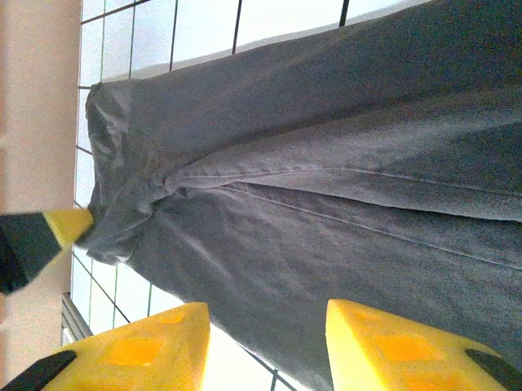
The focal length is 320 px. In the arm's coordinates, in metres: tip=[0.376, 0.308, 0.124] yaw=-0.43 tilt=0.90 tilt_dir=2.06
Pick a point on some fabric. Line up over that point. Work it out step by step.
Fabric: pixel (278, 179)
Where the gripper would land: (410, 266)
Error right in the picture ≈ -0.083 m
Error up in the picture ≈ 0.052 m
Picture right, in the arm's axes = (cos(yaw), sin(yaw)) = (cos(-0.43), sin(-0.43)) = (0.909, -0.417)
Picture up, in the arm's axes = (-sin(yaw), cos(yaw)) = (0.417, 0.909)
Move = error right × picture right + error up × picture up = -0.083 × (0.909, -0.417) + 0.052 × (0.417, 0.909) = (-0.054, 0.082) m
Target = tip + move = (0.376, 0.308) + (-0.054, 0.082) = (0.322, 0.390) m
Distance to move = √((-0.054)² + 0.082²) = 0.098 m
Lined up already (within 0.02 m)? 0.098 ≥ 0.02, so no
